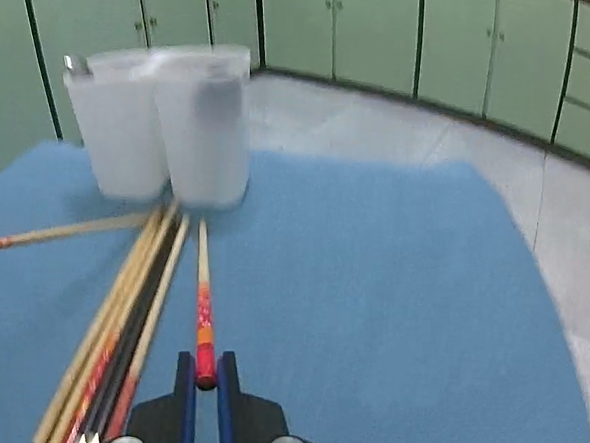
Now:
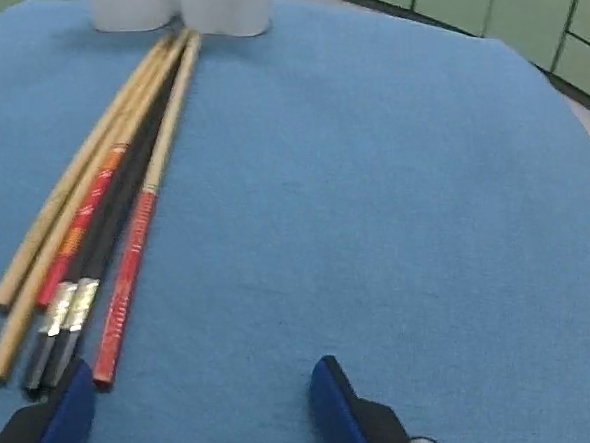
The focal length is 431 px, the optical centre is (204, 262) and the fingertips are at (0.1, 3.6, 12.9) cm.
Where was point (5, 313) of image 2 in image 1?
out of view
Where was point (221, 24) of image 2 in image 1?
[204, 196]
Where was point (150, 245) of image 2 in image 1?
[134, 417]
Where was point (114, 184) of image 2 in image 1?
[112, 362]
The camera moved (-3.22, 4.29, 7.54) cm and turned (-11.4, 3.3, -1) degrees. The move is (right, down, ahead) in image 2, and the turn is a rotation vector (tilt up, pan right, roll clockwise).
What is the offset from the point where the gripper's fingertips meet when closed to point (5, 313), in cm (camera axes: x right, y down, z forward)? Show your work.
In image 1: out of view, so can't triangulate
Estimated depth ≈ 14.7 cm
Right of the camera ≈ -7.4 cm
Down from the camera ≈ 1.9 cm
From the fingertips = (right, down, depth) - fingertips = (-7.4, 1.9, 14.7) - (0.1, 3.6, 12.9) = (-7.5, -1.7, 1.8) cm
If I closed now, would that point be between the fingertips? no
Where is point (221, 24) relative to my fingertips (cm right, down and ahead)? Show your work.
In image 1: (204, 196)
Lens distortion: too large to triangulate
Estimated depth ≈ 27.9 cm
Right of the camera ≈ 1.3 cm
Down from the camera ≈ -17.3 cm
From the fingertips = (right, down, depth) - fingertips = (1.3, -17.3, 27.9) - (0.1, 3.6, 12.9) = (1.2, -20.9, 15.0) cm
If I closed now, would that point be between the fingertips? no
